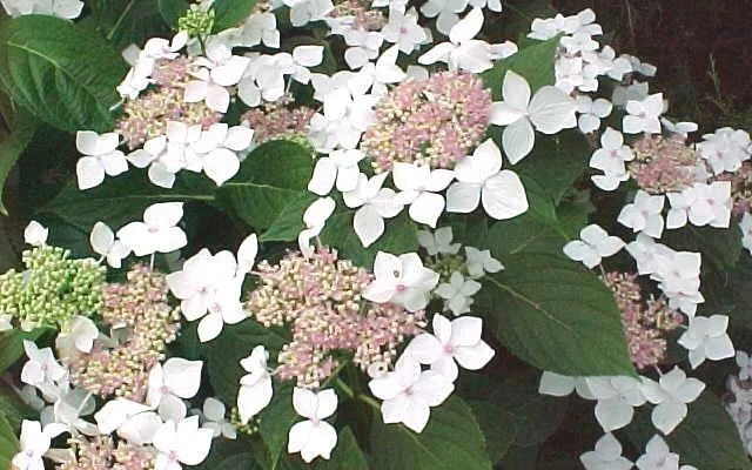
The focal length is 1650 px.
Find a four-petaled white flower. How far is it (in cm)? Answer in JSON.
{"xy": [530, 114], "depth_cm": 73.4}
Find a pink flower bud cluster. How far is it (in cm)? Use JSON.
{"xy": [328, 316], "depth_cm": 70.6}
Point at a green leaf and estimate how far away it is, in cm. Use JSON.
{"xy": [556, 316], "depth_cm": 77.6}
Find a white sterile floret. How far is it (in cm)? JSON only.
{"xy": [209, 291], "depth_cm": 74.1}
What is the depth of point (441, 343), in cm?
70.8
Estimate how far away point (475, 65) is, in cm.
76.7
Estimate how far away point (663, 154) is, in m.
0.843
